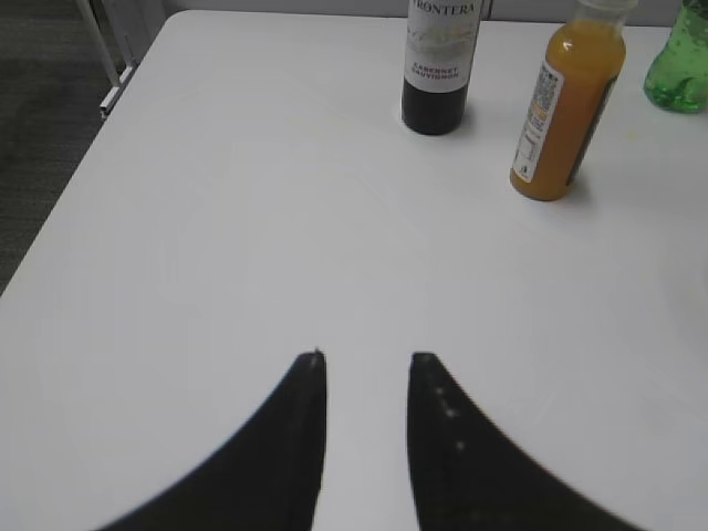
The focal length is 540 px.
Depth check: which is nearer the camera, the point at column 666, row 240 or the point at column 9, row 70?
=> point at column 666, row 240
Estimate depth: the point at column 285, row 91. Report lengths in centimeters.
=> 59.1
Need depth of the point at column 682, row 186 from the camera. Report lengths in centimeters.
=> 47.2
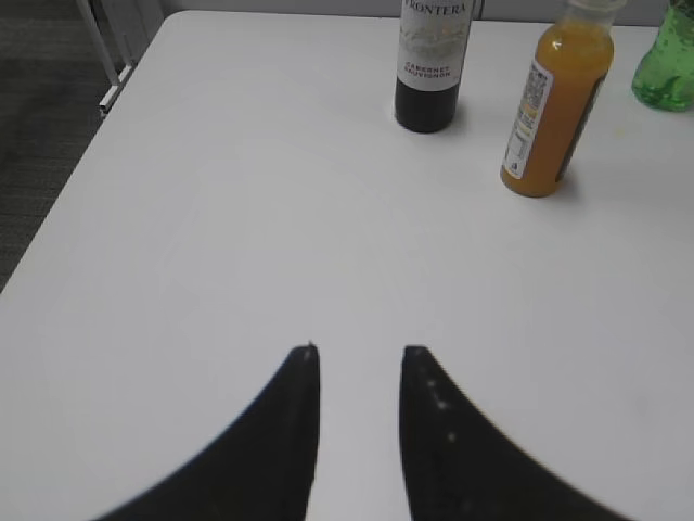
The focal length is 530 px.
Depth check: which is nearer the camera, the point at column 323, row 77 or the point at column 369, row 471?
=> point at column 369, row 471
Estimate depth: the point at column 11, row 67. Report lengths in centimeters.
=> 194.4
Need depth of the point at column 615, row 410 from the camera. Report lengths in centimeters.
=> 34.5
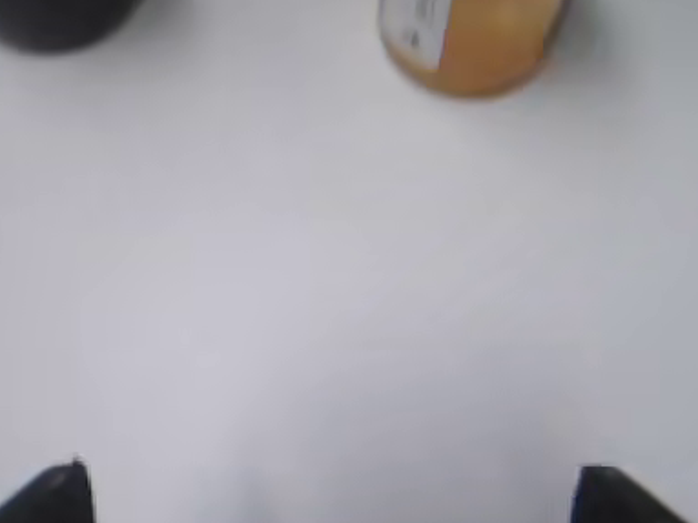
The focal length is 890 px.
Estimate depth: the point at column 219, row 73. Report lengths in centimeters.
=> 27.7
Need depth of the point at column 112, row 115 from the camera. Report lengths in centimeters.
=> 27.3
